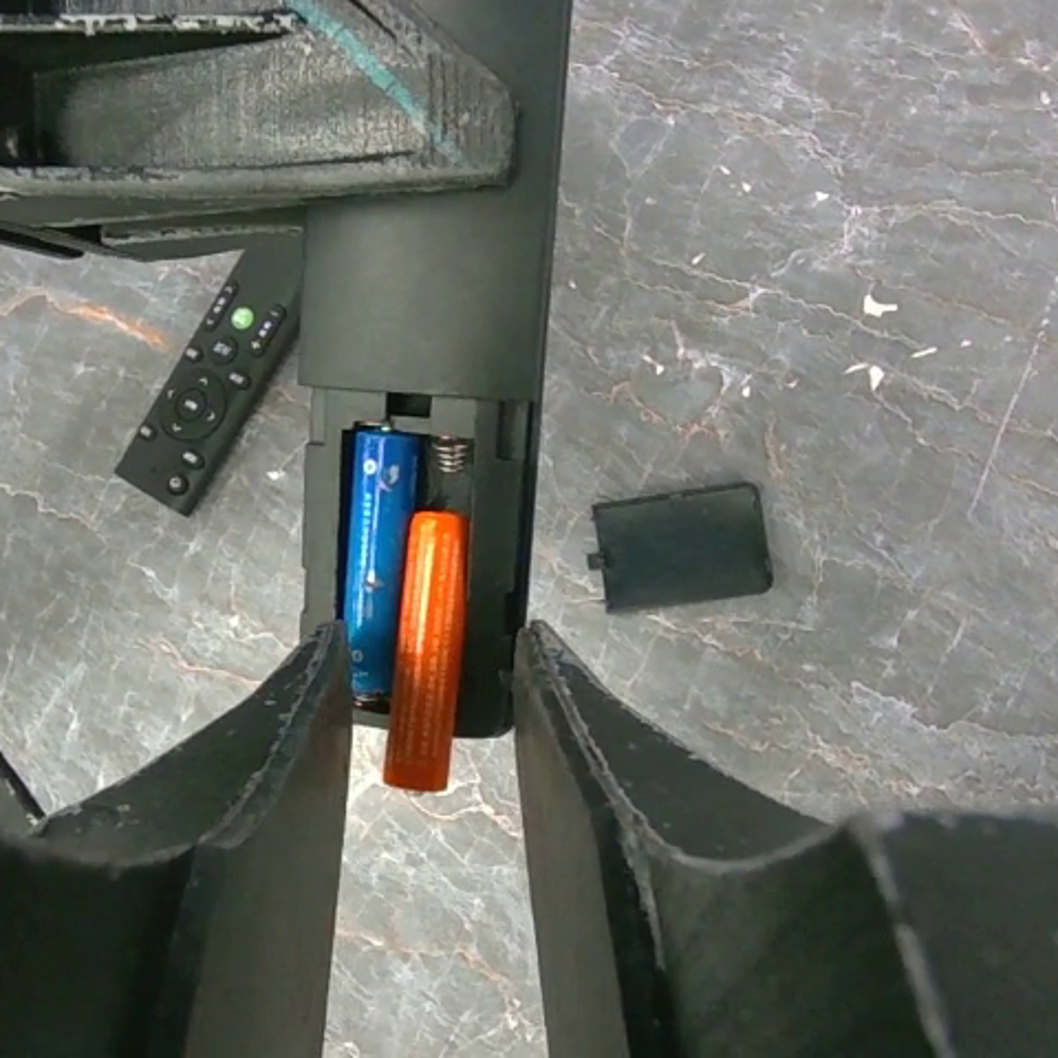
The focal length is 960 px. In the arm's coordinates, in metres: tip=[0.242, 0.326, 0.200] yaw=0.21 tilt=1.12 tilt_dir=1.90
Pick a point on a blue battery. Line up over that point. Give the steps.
Blue battery: at (386, 468)
Spot straight below the gripper: (432, 639)
Offset right in the picture ≈ -0.004 m
Offset up in the picture ≈ 0.024 m
Picture right, in the arm's axes = (cos(yaw), sin(yaw)) = (cos(0.21), sin(0.21)) = (0.978, 0.208)
Picture up, in the arm's axes = (-sin(yaw), cos(yaw)) = (-0.208, 0.978)
Move = offset right * picture right + offset up * picture up = -0.004 * (0.978, 0.208) + 0.024 * (-0.208, 0.978) = (-0.009, 0.023) m
Goal = tip + move = (0.242, 0.326) + (-0.009, 0.023) = (0.233, 0.349) m
Length of the move = sqrt((-0.009)^2 + 0.023^2) = 0.025 m
Lined up already (within 0.02 m)? 0.025 >= 0.02, so no
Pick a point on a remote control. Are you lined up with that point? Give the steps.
Remote control: at (243, 340)
Spot straight below the gripper: (432, 639)
Offset right in the picture ≈ -0.126 m
Offset up in the picture ≈ 0.140 m
Picture right, in the arm's axes = (cos(yaw), sin(yaw)) = (cos(0.21), sin(0.21)) = (0.978, 0.208)
Picture up, in the arm's axes = (-sin(yaw), cos(yaw)) = (-0.208, 0.978)
Move = offset right * picture right + offset up * picture up = -0.126 * (0.978, 0.208) + 0.140 * (-0.208, 0.978) = (-0.152, 0.111) m
Goal = tip + move = (0.242, 0.326) + (-0.152, 0.111) = (0.090, 0.437) m
Length of the move = sqrt((-0.152)^2 + 0.111^2) = 0.188 m
Lined up (within 0.02 m)? 0.188 >= 0.02, so no
